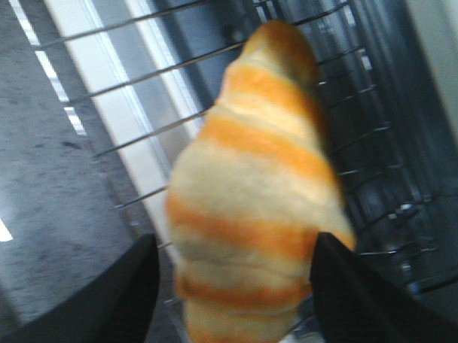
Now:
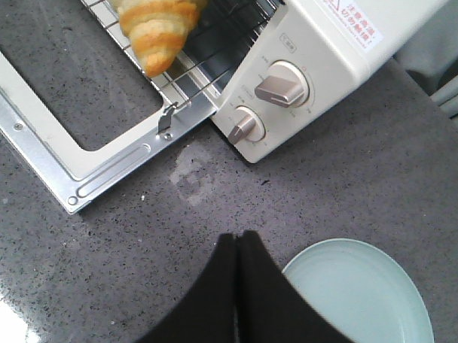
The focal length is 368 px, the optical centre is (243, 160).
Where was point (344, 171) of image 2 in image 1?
hidden
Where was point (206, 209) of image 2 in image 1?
hidden
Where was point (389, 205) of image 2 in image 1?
hidden
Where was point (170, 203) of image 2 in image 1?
hidden
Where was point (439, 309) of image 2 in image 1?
out of view
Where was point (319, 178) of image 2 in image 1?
hidden
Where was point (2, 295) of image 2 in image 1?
out of view
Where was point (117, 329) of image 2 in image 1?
out of view
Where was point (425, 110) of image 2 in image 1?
hidden
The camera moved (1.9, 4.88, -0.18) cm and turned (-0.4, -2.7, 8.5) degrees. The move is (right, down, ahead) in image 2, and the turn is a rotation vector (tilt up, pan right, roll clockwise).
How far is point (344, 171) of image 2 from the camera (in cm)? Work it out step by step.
In image 1: hidden, so can't triangulate
Depth by eye: about 45.7 cm
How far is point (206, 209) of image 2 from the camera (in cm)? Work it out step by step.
In image 1: hidden, so can't triangulate
Depth by eye: about 37.9 cm
